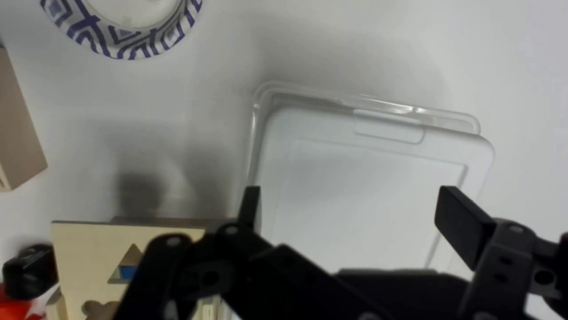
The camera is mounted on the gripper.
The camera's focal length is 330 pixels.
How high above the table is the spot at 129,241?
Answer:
about 12.8 cm
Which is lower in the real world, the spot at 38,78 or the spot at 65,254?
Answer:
the spot at 38,78
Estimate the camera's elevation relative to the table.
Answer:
about 36.3 cm
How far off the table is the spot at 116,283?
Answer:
about 13.2 cm
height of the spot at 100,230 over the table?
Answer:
about 12.8 cm
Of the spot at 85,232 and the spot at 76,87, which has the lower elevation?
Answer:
the spot at 76,87
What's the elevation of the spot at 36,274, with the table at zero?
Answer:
about 4.2 cm
